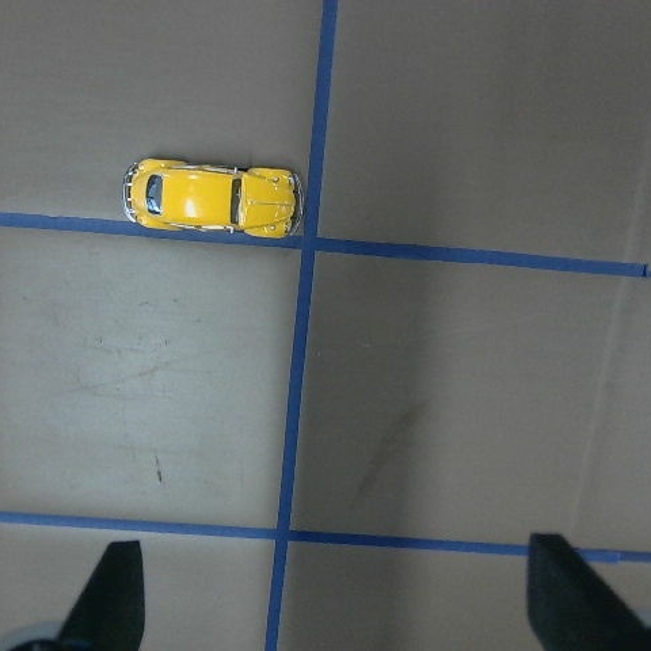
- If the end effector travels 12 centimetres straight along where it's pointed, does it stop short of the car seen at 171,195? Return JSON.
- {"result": true}
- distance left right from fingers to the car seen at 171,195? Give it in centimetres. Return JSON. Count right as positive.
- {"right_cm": -8.8}
